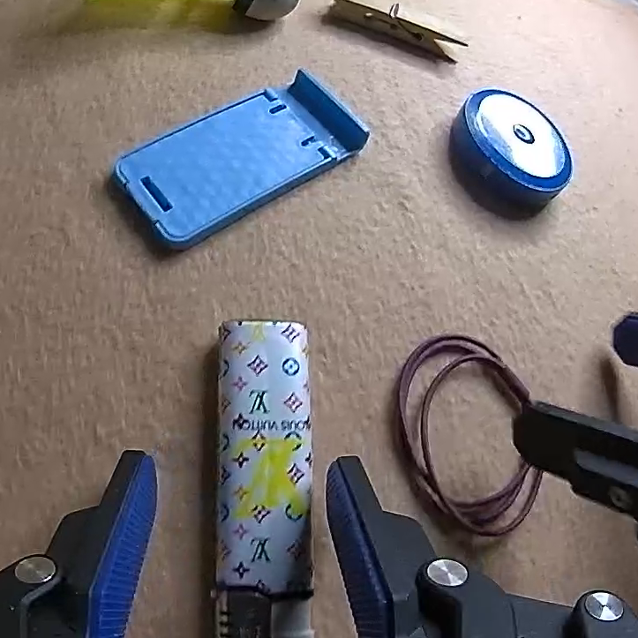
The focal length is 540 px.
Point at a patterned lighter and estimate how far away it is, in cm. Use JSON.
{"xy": [263, 473], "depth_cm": 12.4}
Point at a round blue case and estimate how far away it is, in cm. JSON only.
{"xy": [513, 146], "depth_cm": 17.2}
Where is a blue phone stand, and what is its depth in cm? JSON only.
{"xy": [239, 160], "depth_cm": 16.2}
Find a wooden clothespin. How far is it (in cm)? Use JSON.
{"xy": [398, 27], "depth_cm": 19.8}
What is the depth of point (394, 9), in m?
0.195
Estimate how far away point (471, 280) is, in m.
0.164
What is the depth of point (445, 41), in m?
0.207
